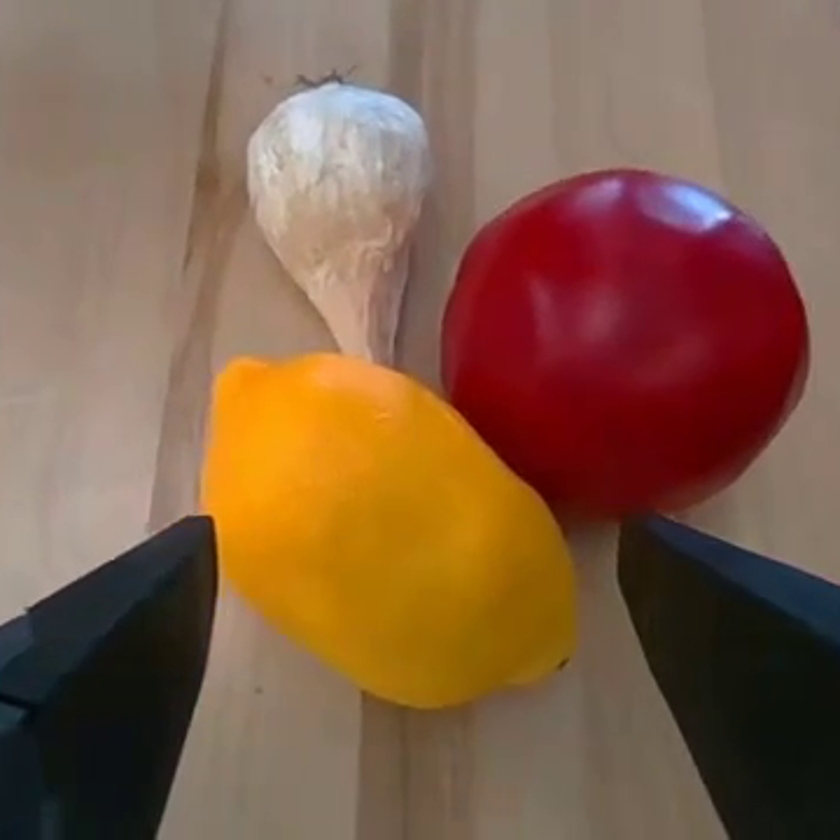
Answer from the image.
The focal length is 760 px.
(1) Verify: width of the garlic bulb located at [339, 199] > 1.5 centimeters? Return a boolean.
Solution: True
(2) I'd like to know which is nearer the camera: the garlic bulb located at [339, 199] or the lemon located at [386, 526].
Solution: The lemon
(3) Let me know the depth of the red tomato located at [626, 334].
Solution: 5.0 inches
